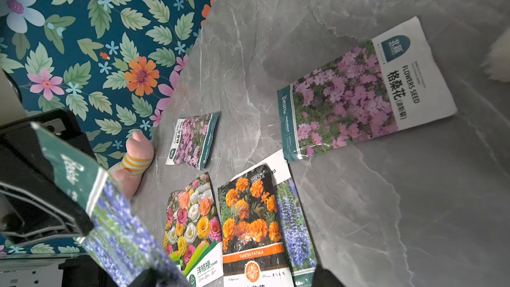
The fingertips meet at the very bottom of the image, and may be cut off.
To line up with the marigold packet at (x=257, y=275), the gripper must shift right.
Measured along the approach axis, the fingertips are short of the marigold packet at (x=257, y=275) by 124 mm.
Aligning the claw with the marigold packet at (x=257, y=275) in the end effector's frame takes 39 mm right and 161 mm down.
